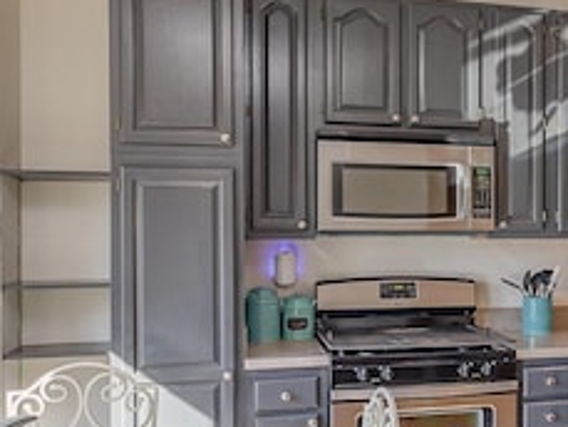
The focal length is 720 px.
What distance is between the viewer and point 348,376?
281 centimetres

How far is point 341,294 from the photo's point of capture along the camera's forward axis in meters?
3.30

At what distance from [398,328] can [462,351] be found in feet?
1.60

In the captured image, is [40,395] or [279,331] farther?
[279,331]

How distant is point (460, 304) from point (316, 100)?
118cm

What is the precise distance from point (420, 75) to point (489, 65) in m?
0.33

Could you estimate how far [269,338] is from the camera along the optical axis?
10.4 feet

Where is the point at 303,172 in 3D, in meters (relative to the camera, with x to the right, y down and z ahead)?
(0.11, -0.17, 3.08)

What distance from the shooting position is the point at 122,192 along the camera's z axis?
282 cm

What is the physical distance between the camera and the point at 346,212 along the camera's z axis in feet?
10.0

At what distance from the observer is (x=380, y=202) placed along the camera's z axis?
307 centimetres

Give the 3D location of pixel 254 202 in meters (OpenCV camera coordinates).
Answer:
(-0.10, -0.04, 3.05)

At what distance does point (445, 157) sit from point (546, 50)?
731 mm

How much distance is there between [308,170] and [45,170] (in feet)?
3.39

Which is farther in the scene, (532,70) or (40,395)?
(532,70)

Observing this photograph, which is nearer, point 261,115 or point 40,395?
point 40,395

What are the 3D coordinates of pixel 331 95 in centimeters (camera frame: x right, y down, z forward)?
(22, -50, 311)

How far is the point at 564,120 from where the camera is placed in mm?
3186

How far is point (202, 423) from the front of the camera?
2768 mm

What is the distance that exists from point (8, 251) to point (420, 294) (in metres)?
1.73

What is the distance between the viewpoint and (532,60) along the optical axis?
3.18 meters
